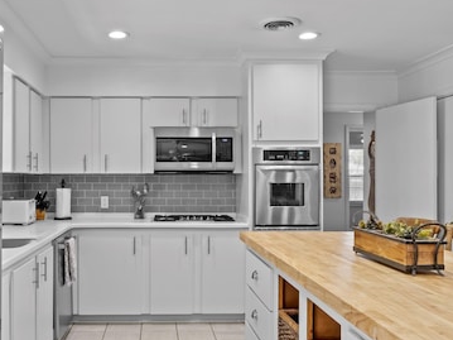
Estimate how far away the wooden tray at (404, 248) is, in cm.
169.8
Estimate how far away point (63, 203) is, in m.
4.625
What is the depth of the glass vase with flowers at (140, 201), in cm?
482.4
